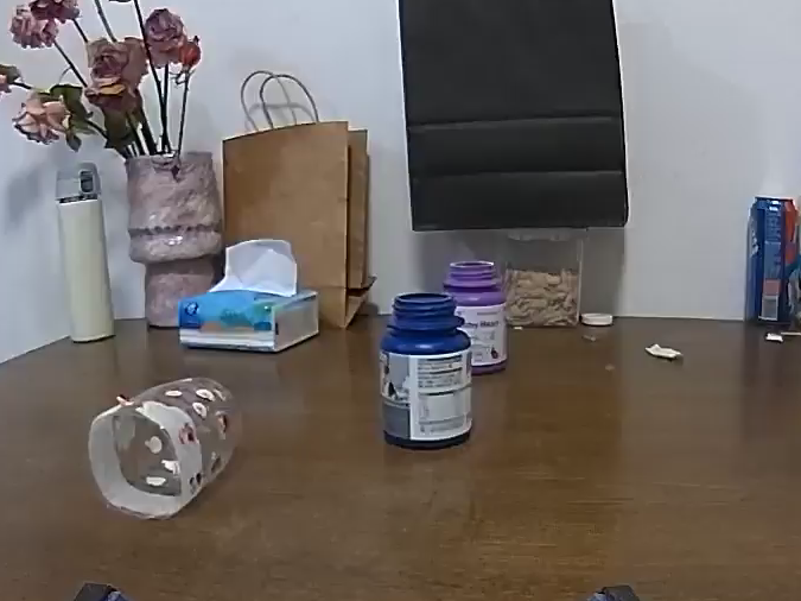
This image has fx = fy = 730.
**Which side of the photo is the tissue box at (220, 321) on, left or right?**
left

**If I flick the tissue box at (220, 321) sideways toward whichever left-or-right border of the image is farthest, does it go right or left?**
right

